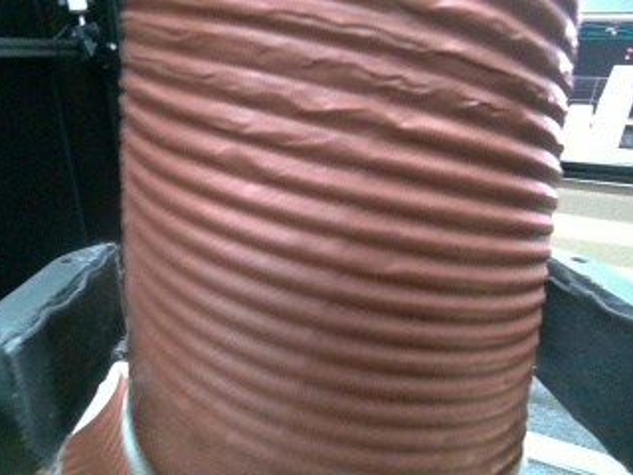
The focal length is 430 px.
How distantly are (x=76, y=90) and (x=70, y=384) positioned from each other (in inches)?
50.54

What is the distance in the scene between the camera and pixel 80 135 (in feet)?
3.775

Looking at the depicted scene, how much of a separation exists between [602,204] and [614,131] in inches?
9.01

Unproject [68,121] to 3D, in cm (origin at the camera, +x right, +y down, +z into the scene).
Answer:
(-67.4, -31.5, 110.8)

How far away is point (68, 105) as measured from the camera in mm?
1099

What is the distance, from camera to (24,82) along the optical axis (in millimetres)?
981

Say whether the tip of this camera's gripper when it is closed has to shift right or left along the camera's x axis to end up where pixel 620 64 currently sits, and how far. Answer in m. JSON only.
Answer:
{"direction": "right", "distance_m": 1.044}

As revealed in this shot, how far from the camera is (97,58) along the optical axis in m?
1.103

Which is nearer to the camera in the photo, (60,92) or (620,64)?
(60,92)

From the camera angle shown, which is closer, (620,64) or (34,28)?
(34,28)

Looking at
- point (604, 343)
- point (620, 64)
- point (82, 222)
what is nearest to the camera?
point (604, 343)

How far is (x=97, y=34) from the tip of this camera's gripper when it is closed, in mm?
1247

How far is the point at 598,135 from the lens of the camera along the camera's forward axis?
1.362 meters

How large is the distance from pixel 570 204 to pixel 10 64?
157.1cm

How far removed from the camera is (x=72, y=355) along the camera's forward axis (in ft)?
0.218

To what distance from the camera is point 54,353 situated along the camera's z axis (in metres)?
0.062

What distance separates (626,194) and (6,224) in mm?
1694

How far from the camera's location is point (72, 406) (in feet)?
0.222

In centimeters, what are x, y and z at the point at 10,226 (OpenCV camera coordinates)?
(-76.7, -2.7, 101.2)

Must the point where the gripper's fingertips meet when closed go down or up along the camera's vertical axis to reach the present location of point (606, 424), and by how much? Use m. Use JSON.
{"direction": "down", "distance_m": 0.025}

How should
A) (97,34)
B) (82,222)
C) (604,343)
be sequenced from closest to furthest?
(604,343)
(97,34)
(82,222)

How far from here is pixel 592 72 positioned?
1602 mm

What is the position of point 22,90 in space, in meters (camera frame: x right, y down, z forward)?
(-0.712, -0.358, 0.978)

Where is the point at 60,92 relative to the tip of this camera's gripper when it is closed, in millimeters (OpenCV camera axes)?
(-674, -390, 960)

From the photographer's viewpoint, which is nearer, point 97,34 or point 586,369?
point 586,369

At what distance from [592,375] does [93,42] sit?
51.34 inches

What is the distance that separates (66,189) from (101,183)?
4.62 inches
